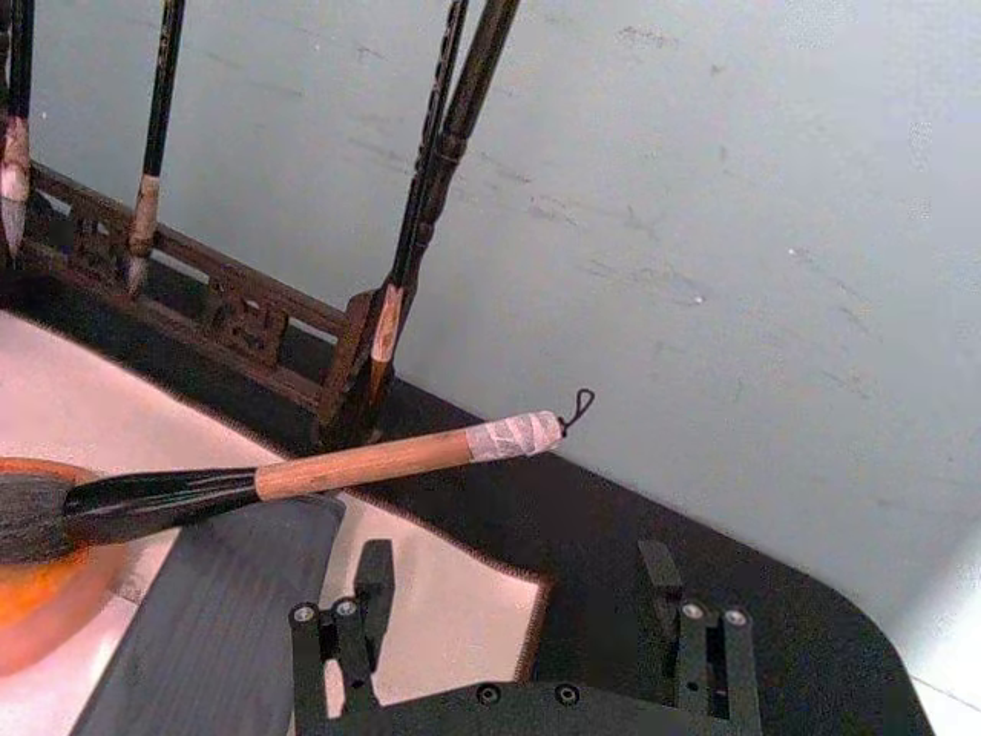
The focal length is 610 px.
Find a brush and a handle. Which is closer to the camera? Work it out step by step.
Brush: at (147, 198), depth: about 29.9 cm
Handle: at (518, 436), depth: about 21.9 cm
Comparison: 21.9 < 29.9
Closer: handle
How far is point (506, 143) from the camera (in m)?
0.41
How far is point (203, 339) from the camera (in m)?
0.33
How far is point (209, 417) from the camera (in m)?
0.36
